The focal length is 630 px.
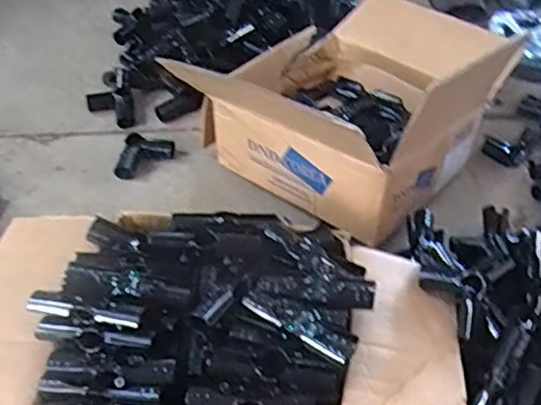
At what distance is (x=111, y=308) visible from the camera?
66.7 cm

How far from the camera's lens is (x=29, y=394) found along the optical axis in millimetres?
666

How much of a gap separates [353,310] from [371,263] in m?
0.09

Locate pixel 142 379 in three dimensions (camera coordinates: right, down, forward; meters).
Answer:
(-0.128, 0.178, 0.647)

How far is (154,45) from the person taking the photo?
46.12 inches

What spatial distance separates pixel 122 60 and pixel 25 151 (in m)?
0.25

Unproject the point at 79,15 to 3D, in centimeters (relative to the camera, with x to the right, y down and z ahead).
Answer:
(-39.0, -38.3, 131.3)

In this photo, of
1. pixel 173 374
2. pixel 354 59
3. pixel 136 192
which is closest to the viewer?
pixel 173 374

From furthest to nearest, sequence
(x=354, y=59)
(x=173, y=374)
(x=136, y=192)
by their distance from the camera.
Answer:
(x=354, y=59), (x=136, y=192), (x=173, y=374)

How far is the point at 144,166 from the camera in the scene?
1.05 m

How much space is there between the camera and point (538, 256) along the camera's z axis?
78.0 cm

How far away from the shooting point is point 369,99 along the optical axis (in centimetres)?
108.0

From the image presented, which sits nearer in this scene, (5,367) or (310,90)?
(5,367)

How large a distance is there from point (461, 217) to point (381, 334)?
350mm

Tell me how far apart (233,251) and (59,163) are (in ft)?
1.53

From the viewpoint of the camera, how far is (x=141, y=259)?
2.476 ft

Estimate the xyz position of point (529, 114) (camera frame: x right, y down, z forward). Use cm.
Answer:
(46.9, -15.9, 112.1)

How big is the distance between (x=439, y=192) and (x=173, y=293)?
49.1 centimetres

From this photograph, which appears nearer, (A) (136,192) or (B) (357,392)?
(B) (357,392)

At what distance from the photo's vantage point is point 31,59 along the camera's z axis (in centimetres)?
123.8

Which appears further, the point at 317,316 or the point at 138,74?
the point at 138,74

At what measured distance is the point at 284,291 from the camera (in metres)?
0.70

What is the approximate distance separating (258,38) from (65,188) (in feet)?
1.42
